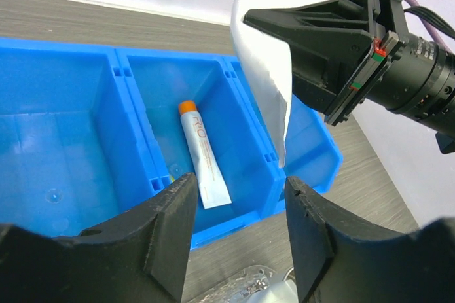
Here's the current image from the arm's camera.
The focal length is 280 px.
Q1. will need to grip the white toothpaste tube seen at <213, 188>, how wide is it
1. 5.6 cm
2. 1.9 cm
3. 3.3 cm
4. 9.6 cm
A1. 3. 3.3 cm

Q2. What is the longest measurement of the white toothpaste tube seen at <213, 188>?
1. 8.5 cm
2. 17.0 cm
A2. 2. 17.0 cm

